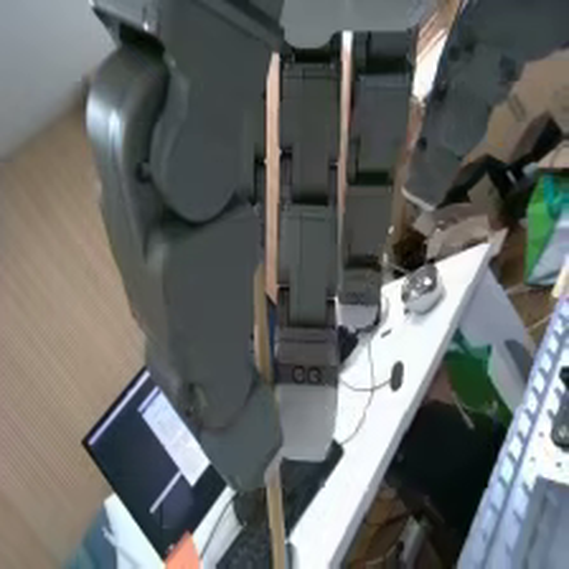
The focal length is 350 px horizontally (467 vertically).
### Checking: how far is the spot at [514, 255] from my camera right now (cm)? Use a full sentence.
The spot at [514, 255] lies at roughly 218.0 cm from the camera.

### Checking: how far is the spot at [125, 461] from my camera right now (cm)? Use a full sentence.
The spot at [125, 461] lies at roughly 87.6 cm from the camera.

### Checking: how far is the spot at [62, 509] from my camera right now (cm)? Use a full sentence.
The spot at [62, 509] lies at roughly 219.8 cm from the camera.

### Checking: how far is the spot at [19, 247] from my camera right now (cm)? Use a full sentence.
The spot at [19, 247] lies at roughly 227.9 cm from the camera.

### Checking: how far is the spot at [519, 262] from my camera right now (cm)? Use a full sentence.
The spot at [519, 262] lies at roughly 208.8 cm from the camera.

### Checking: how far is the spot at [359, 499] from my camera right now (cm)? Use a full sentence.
The spot at [359, 499] lies at roughly 62.7 cm from the camera.

